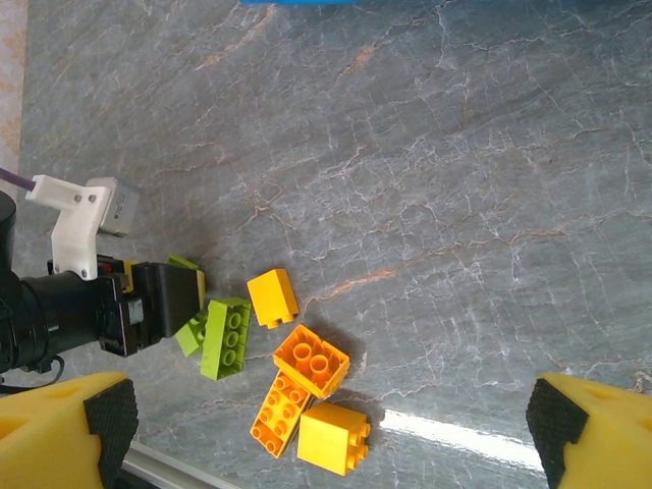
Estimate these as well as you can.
Q1. Determine the left-right offset of the lime green plastic studded brick at 227,325 from the fingertips. I need it in millimetres. No need to be exact.
A1. Left: 86 mm.

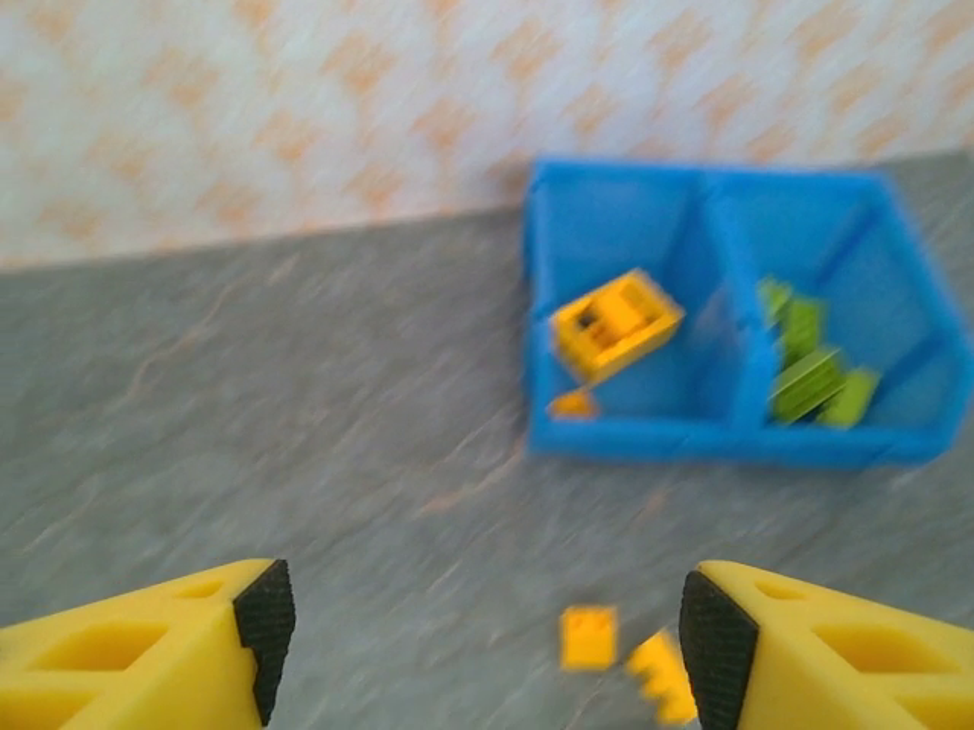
Q2. Determine the left-right offset of the orange lego at 589,627 from the fingertips. I need it in millimetres. No need to be exact.
A2. Right: 66 mm.

